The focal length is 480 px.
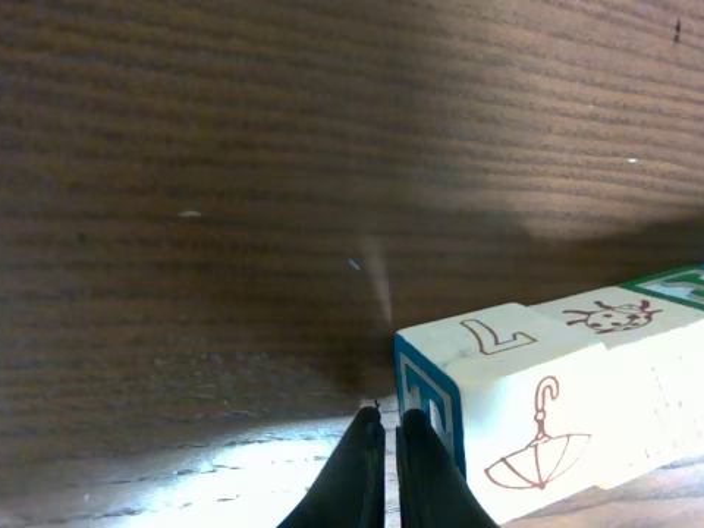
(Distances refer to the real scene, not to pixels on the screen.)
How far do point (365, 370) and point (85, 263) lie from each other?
0.183 feet

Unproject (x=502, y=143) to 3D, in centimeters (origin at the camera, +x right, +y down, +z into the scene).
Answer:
(3.3, -2.6, 10.1)

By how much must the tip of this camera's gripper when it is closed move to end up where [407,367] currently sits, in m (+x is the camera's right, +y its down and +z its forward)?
(0.004, -0.013, 0.002)

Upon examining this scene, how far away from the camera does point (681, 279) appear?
11.5cm

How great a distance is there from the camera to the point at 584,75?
0.10 metres

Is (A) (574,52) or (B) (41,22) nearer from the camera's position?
(B) (41,22)

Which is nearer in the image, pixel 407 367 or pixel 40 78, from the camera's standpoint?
pixel 40 78

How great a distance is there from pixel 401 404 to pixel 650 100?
9.5 centimetres

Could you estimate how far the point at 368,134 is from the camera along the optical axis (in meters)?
0.09

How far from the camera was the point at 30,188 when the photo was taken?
0.08 meters

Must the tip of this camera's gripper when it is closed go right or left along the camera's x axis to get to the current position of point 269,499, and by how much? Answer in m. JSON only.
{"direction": "left", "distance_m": 0.025}

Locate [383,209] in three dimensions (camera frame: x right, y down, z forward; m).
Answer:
(0.007, -0.011, 0.096)

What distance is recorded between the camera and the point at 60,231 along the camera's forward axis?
0.08 m

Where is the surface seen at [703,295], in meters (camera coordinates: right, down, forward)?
(0.080, 0.007, 0.101)

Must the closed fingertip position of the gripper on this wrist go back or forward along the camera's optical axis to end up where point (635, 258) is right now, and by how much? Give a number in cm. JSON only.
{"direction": "forward", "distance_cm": 2.4}

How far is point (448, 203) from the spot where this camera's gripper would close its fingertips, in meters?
0.05

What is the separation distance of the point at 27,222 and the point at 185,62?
3.6cm

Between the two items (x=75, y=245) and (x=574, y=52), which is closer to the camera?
(x=75, y=245)

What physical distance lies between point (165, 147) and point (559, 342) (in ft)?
0.25

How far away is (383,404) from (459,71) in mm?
72

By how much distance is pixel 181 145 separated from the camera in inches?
3.26

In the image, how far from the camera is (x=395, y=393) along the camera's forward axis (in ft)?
0.35

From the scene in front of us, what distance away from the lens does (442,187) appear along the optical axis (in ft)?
0.32

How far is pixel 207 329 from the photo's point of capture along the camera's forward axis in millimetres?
90

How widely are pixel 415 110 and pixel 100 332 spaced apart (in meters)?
0.07
